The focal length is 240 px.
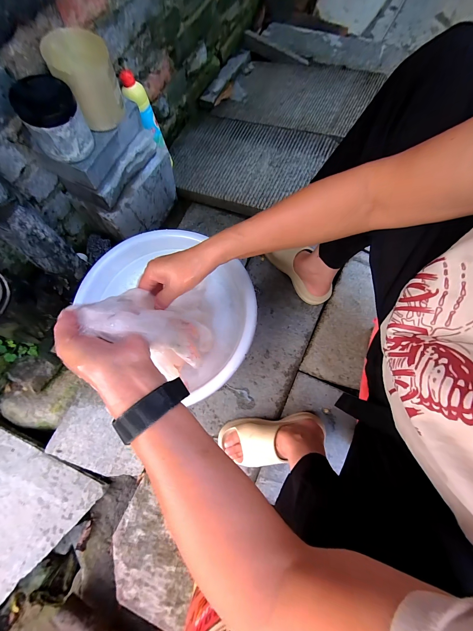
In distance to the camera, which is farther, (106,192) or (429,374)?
(106,192)

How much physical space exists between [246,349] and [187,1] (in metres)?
0.890

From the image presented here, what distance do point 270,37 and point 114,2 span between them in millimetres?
628

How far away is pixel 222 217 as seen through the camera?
29.05 inches

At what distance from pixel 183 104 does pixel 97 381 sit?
0.909 metres

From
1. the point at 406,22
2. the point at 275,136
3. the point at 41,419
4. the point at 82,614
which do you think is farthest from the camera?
the point at 406,22

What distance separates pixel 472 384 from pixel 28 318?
642mm

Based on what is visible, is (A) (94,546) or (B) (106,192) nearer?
(B) (106,192)

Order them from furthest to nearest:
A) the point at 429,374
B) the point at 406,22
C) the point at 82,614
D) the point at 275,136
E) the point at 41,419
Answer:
the point at 406,22 → the point at 275,136 → the point at 41,419 → the point at 82,614 → the point at 429,374

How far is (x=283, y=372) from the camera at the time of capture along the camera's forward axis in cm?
63.2

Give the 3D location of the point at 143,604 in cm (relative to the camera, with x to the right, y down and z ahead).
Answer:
(-19.7, 60.9, 50.9)

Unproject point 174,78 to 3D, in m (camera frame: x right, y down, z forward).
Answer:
(-0.178, -0.682, 0.694)

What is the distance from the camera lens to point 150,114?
0.591 m

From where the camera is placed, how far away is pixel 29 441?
23.17 inches

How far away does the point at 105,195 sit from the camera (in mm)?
495

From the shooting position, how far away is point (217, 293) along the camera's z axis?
0.618m

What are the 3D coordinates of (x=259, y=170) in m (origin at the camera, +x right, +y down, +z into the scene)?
(0.068, -0.419, 0.698)

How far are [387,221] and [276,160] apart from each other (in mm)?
519

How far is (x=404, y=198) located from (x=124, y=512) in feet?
2.549

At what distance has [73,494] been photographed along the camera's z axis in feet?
1.821

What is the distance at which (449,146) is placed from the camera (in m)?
0.210

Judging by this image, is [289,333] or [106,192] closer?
[106,192]

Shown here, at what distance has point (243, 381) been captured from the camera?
24.44 inches
